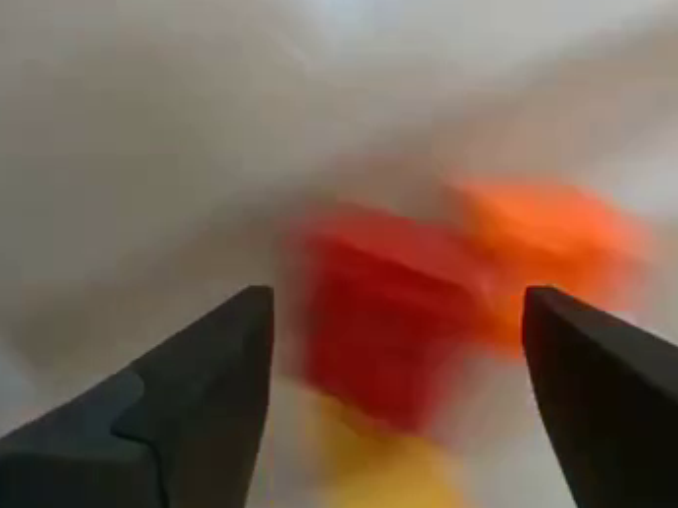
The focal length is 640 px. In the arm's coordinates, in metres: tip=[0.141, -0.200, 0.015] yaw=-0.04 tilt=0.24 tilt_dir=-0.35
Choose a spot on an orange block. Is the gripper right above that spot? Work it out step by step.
Orange block: pixel (556, 243)
Going straight down, the gripper lands at: (359, 234)
Gap right in the image ≈ 0.046 m
Gap up in the image ≈ -0.006 m
Image right, in the arm's axes = (cos(yaw), sin(yaw)) = (cos(-0.04), sin(-0.04)) = (0.999, -0.040)
Image up, in the arm's axes = (-sin(yaw), cos(yaw)) = (0.040, 0.999)
Move = gap right · image right + gap up · image up = 0.046 · (0.999, -0.040) + (-0.006) · (0.040, 0.999) = (0.046, -0.008) m
Goal = tip + move = (0.141, -0.200) + (0.046, -0.008) = (0.187, -0.208) m
Distance to move = √(0.046² + (-0.008)²) = 0.047 m
Lined up (within 0.02 m)? 0.047 ≥ 0.02, so no
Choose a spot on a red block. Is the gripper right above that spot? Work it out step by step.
Red block: pixel (379, 321)
Going straight down, the gripper lands at: (359, 234)
Gap right in the image ≈ 0.004 m
Gap up in the image ≈ -0.021 m
Image right, in the arm's axes = (cos(yaw), sin(yaw)) = (cos(-0.04), sin(-0.04)) = (0.999, -0.040)
Image up, in the arm's axes = (-sin(yaw), cos(yaw)) = (0.040, 0.999)
Move = gap right · image right + gap up · image up = 0.004 · (0.999, -0.040) + (-0.021) · (0.040, 0.999) = (0.003, -0.021) m
Goal = tip + move = (0.141, -0.200) + (0.003, -0.021) = (0.144, -0.221) m
Distance to move = √(0.003² + (-0.021)²) = 0.021 m
Lined up (within 0.02 m)? 0.021 ≥ 0.02, so no
